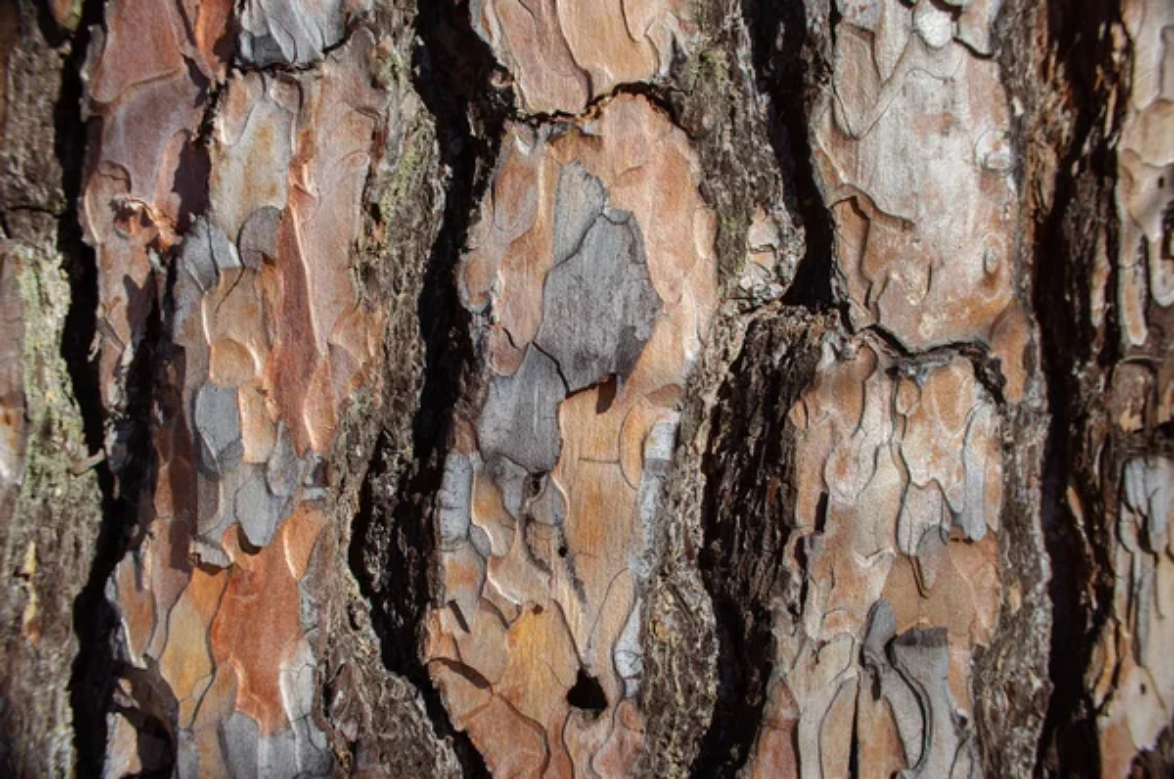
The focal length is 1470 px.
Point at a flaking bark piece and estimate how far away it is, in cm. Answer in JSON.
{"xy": [599, 304], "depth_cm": 34.4}
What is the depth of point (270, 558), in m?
0.351
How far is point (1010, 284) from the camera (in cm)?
35.2
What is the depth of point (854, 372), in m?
0.348
